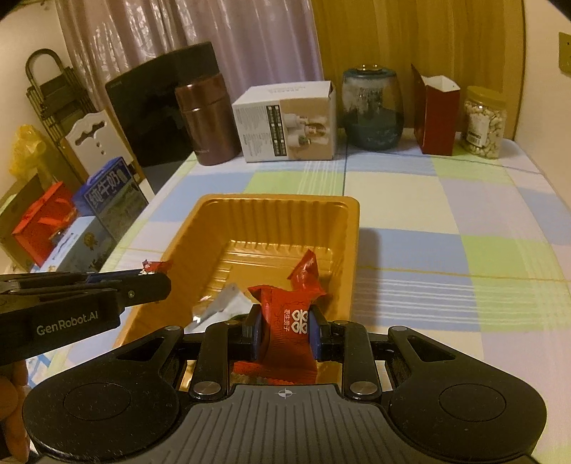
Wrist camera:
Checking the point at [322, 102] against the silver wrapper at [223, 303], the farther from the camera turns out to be the point at [322, 102].
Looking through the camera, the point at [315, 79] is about 48.0 in away.
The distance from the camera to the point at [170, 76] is 24.1 in.
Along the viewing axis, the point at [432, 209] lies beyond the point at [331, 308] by 4.5 in.
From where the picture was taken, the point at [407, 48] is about 16.0 in away.
